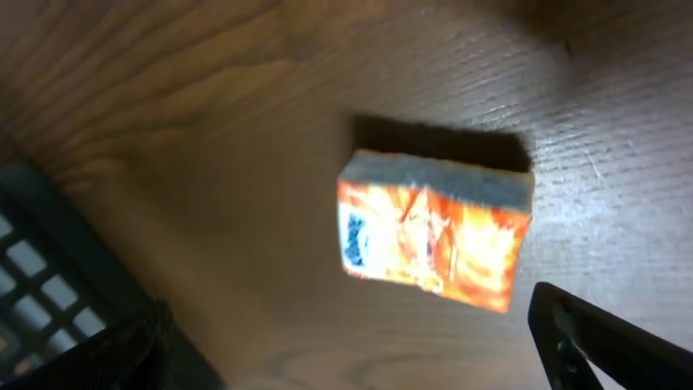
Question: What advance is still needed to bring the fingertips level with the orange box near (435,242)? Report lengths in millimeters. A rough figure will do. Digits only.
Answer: 41

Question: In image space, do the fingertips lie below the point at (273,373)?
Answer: no

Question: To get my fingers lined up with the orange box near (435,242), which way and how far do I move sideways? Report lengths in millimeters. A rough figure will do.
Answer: right by 35

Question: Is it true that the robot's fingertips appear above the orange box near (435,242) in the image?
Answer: no

